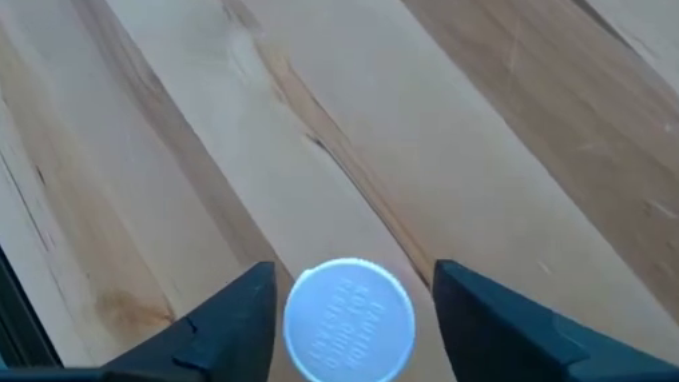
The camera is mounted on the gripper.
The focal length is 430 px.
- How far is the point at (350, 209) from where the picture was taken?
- 0.151 metres
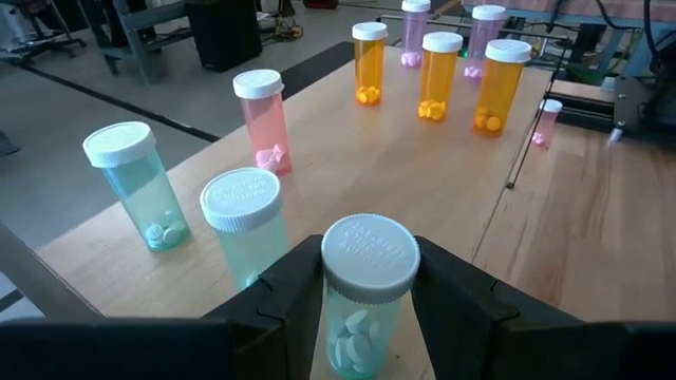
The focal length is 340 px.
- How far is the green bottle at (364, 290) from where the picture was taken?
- 0.087 metres
